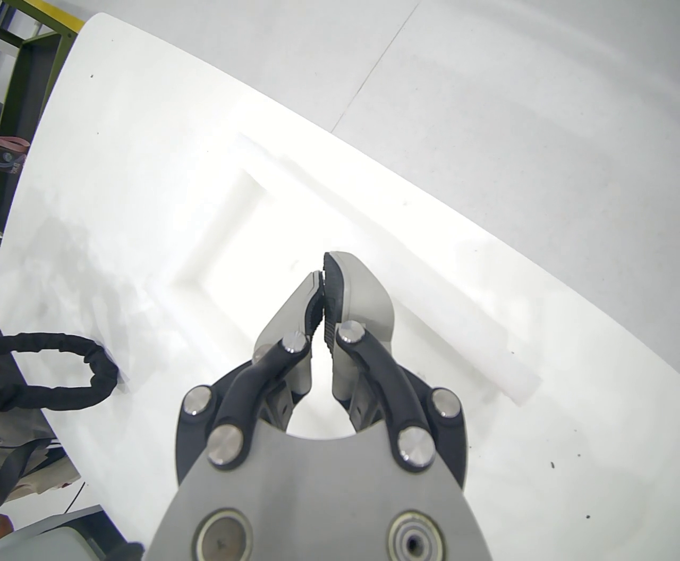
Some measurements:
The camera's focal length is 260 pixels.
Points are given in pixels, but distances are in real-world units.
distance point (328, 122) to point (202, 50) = 0.680 m
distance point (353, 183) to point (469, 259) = 0.106 m
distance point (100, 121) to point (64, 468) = 1.003 m
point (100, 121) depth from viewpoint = 0.315 m
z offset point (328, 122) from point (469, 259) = 0.646 m
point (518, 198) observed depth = 0.664 m
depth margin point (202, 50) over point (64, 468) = 0.303 m
